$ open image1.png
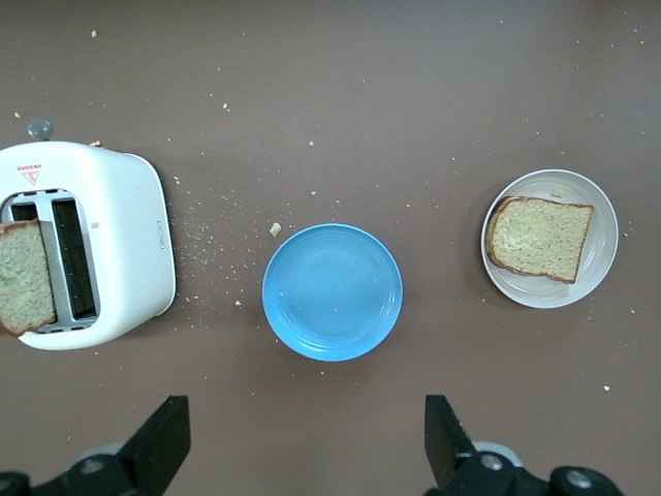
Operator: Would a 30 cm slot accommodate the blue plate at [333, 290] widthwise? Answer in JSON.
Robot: {"answer": true}
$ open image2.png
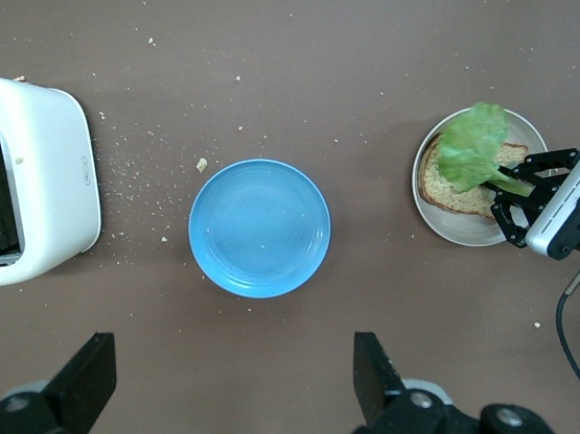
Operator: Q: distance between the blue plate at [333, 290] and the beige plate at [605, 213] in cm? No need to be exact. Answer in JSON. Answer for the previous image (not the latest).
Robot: {"answer_cm": 40}
